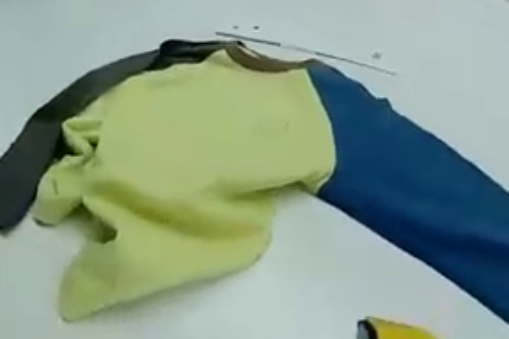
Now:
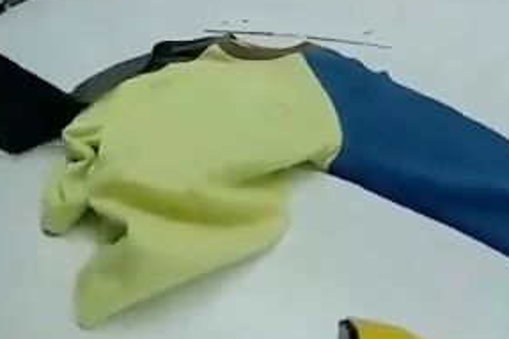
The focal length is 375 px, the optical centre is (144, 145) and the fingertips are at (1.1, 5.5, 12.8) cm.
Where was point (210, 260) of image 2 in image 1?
[192, 270]
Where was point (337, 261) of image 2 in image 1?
[315, 286]
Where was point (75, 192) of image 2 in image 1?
[69, 187]
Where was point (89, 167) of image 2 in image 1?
[86, 163]
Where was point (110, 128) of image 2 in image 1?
[110, 125]
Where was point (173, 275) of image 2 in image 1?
[156, 281]
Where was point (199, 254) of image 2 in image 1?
[183, 263]
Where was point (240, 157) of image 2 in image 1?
[233, 170]
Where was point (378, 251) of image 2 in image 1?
[356, 280]
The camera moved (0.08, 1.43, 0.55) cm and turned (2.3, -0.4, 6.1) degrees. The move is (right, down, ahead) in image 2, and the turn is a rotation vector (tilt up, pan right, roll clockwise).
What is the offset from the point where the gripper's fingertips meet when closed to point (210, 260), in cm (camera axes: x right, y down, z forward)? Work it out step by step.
Match in image 1: (192, 270)
Lens distortion: small
Without the rotation = (192, 270) rotated by (-2.3, 0.4, -6.1) degrees = (209, 281)
Shift in y = 281 - 260 = 21 px
Pixels from centre = 281 - 145 = 136 px
Depth = (focal length · move down - pixels from centre · move ahead) / shift = (375 · 1.43 - 136 · 0.55) / 21 = (536.25 - 74.8) / 21 = 461.45 / 21 = 22.0 cm
Right of the camera ≈ 4.0 cm
Down from the camera ≈ 7.0 cm
From the fingertips = (right, down, depth) - fingertips = (4.0, 7.0, 22.0) - (1.1, 5.5, 12.8) = (2.9, 1.5, 9.2) cm
Between the fingers? no
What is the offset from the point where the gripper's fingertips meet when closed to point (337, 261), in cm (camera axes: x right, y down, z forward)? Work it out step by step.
Match in image 1: (315, 286)
Lens distortion: significant, but it mostly cancels in the depth
Without the rotation = (315, 286) rotated by (-2.3, 0.4, -6.1) degrees = (336, 284)
Shift in y = 284 - 261 = 23 px
Pixels from centre = 284 - 145 = 139 px
Depth = (focal length · move down - pixels from centre · move ahead) / shift = (375 · 1.43 - 139 · 0.55) / 23 = (536.25 - 76.45) / 23 = 459.8 / 23 = 20.0 cm
Right of the camera ≈ 11.8 cm
Down from the camera ≈ 7.1 cm
From the fingertips = (right, down, depth) - fingertips = (11.8, 7.1, 20.0) - (1.1, 5.5, 12.8) = (10.7, 1.6, 7.2) cm
Between the fingers? no
